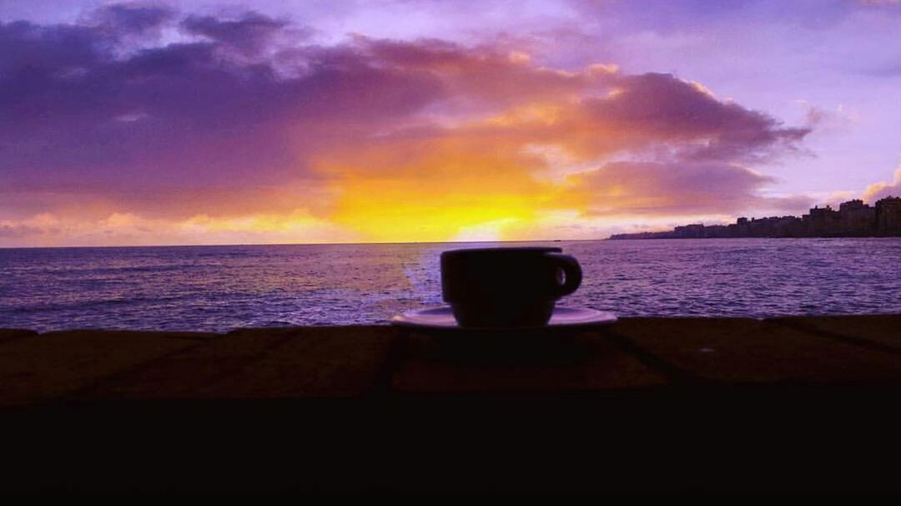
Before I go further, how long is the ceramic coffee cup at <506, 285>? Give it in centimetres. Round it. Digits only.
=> 9
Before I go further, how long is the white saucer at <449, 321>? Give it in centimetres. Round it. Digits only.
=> 15
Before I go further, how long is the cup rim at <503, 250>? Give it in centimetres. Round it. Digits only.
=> 7
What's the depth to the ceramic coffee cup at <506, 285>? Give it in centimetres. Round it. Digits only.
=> 41
